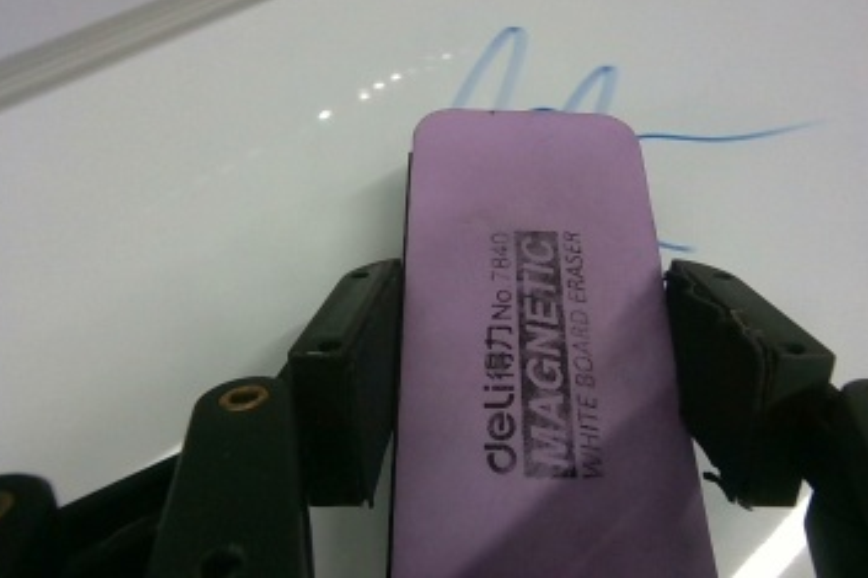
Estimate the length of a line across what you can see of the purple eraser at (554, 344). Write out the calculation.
Physical size: about 4.3 cm
Edge pixels: (404, 344), (670, 344)
Size in the image = 670 - 404 = 266 px
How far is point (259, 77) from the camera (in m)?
0.16
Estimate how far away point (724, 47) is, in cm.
17.6
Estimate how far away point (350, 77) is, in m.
0.16
